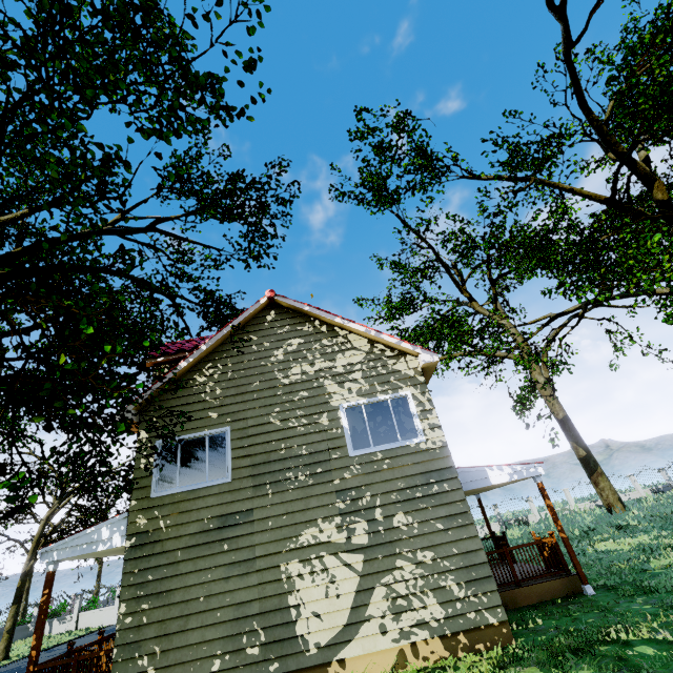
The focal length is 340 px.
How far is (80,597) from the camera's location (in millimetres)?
27625

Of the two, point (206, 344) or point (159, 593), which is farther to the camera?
point (206, 344)

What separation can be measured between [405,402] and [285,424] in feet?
10.9

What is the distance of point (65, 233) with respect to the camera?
13.3 ft

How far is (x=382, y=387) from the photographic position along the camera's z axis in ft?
31.0

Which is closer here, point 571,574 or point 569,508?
point 571,574

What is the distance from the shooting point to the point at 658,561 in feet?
32.5

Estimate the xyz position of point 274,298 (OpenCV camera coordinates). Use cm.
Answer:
(-198, -124, 1085)

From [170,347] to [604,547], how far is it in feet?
60.7

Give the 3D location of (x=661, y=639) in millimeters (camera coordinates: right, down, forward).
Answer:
(5414, 5047, 5598)

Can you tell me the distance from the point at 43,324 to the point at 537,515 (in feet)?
118

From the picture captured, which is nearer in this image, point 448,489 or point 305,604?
point 305,604

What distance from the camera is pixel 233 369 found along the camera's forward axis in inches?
391

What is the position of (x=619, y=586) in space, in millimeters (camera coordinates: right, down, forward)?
(7264, 6401, 8625)

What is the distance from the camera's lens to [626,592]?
8.17 m

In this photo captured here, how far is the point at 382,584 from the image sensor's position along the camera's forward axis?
23.7 feet

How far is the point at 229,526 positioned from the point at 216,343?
4.98 m

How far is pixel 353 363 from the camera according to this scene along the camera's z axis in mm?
9859

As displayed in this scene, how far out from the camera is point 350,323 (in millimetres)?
10227

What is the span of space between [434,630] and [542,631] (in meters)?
2.29

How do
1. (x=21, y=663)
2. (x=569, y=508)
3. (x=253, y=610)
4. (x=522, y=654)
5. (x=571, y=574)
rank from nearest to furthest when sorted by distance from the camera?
(x=522, y=654) → (x=253, y=610) → (x=571, y=574) → (x=21, y=663) → (x=569, y=508)

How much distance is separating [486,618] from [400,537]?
7.02 feet

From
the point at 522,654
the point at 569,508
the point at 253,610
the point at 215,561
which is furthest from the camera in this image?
the point at 569,508
